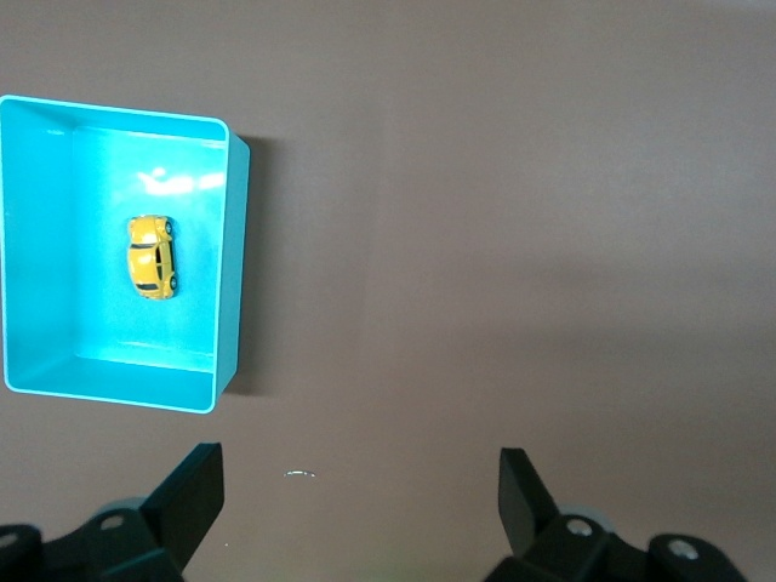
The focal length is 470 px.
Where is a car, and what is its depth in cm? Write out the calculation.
Location: (152, 255)
Edge pixels: (150, 215), (150, 298)
Apparent span = 298 − 215 = 83 px
Real span ≈ 10.3 cm
Distance from the camera = focal length × real span ÷ apparent span = 470 × 10.3 ÷ 83 = 58.3 cm
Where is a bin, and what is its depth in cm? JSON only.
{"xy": [232, 279], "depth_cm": 55.7}
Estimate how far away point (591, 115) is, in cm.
56.5
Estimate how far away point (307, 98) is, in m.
0.565
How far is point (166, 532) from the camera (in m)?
0.114
